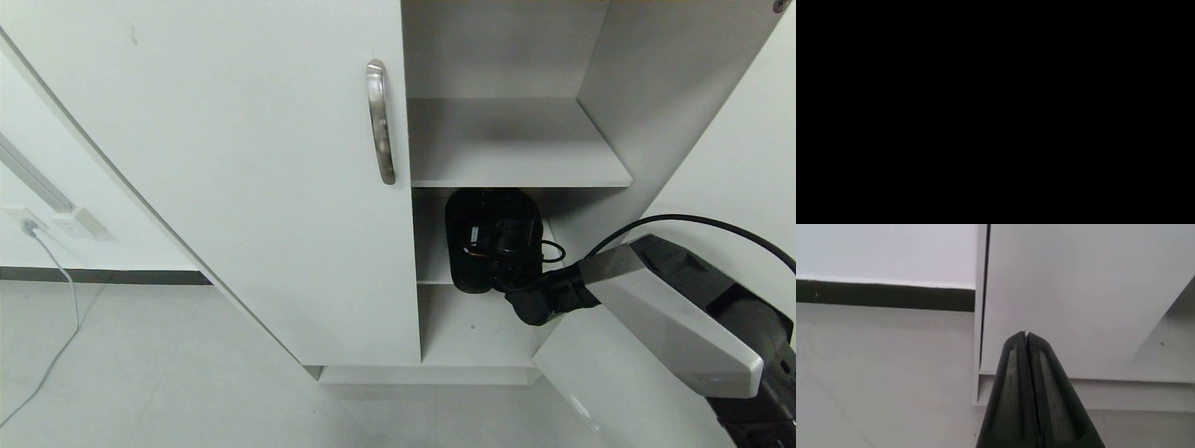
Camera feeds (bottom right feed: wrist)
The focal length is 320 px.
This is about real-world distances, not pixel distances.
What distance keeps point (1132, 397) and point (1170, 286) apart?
1.042 ft

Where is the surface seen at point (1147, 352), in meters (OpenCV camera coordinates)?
(0.255, 0.027, 0.517)

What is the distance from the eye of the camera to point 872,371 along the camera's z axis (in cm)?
59.0

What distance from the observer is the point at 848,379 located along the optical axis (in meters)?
0.575

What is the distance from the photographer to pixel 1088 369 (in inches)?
18.26

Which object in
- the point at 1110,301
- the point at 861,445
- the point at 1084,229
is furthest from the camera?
the point at 861,445

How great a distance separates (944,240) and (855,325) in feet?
0.847

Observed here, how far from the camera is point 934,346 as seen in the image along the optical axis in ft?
2.077

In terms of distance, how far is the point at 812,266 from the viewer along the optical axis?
0.607 m

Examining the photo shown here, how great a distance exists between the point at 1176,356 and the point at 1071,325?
25.2 cm

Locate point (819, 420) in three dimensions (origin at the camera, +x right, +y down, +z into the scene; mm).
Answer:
(-302, 145, 525)

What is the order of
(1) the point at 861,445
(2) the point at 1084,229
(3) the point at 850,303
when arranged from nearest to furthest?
1. (2) the point at 1084,229
2. (1) the point at 861,445
3. (3) the point at 850,303

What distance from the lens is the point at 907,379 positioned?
0.587 metres

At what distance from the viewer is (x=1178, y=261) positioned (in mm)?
312

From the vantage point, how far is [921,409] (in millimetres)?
555

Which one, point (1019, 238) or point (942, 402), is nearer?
point (1019, 238)

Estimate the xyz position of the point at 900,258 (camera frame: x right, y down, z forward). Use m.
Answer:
(-0.179, -0.145, 0.594)

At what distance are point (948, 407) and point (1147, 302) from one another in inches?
14.61

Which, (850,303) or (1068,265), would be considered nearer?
(1068,265)

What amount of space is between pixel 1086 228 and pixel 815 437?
51.5 centimetres

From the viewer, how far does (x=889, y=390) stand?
1.868ft

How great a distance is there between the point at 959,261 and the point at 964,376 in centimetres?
22.0
